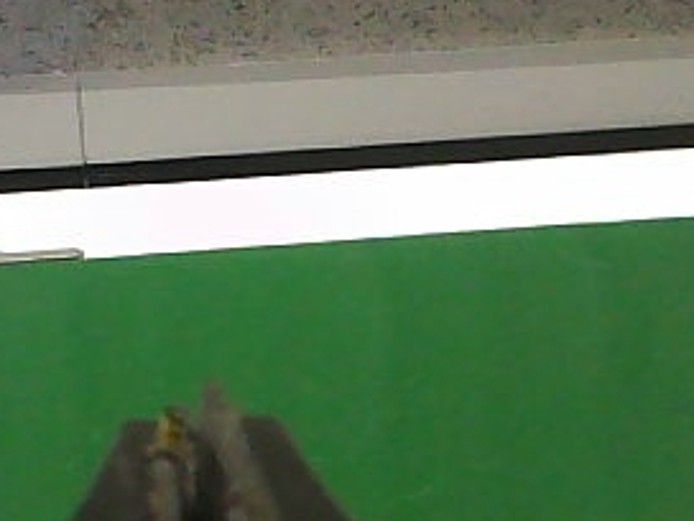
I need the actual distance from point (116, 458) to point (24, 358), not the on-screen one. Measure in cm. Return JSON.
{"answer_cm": 22.8}
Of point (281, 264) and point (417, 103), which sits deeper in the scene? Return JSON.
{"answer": "point (417, 103)"}
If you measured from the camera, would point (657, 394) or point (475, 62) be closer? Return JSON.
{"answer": "point (657, 394)"}
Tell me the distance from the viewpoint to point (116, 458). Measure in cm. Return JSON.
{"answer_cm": 10.9}
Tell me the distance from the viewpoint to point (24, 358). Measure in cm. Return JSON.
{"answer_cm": 32.7}
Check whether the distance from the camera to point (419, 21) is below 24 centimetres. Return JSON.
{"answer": false}
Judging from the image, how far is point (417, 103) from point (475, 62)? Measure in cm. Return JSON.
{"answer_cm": 3.1}
